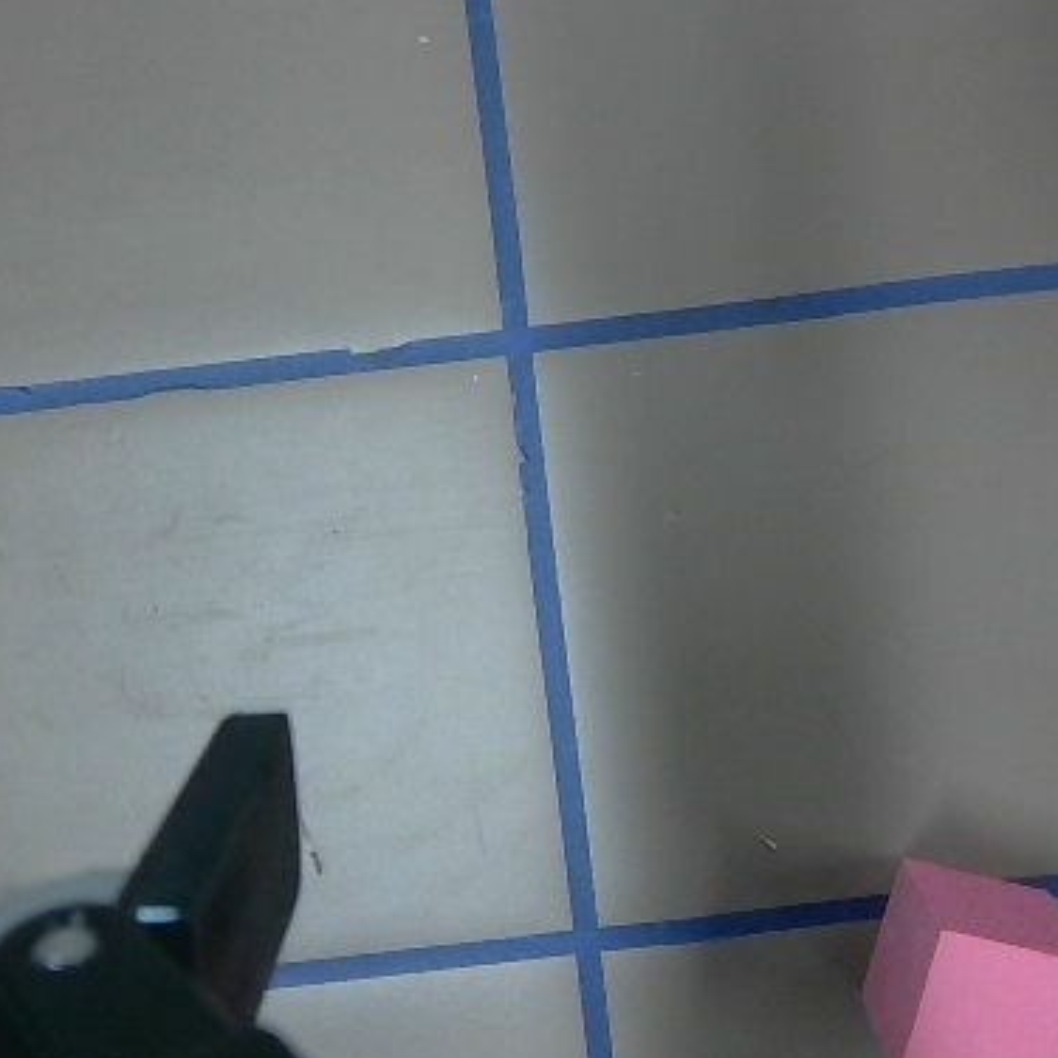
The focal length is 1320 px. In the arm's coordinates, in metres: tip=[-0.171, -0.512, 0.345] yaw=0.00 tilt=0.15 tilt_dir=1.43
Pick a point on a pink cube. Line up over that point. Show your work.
Pink cube: at (983, 977)
Where the gripper would land: (630, 464)
Offset right in the picture ≈ 0.118 m
Offset up in the picture ≈ -0.173 m
Picture right, in the arm's axes = (cos(yaw), sin(yaw)) = (cos(0.00), sin(0.00)) = (1.000, 0.000)
Picture up, in the arm's axes = (-sin(yaw), cos(yaw)) = (0.000, 1.000)
Move = offset right × picture right + offset up × picture up = 0.118 × (1.000, 0.000) + (-0.173) × (0.000, 1.000) = (0.118, -0.173) m
New position = tip + move = (-0.171, -0.512) + (0.118, -0.173) = (-0.053, -0.685) m
Length of the move = √(0.118² + (-0.173)²) = 0.209 m
Lined up to begin with (within 0.02 m)? 0.209 ≥ 0.02, so no
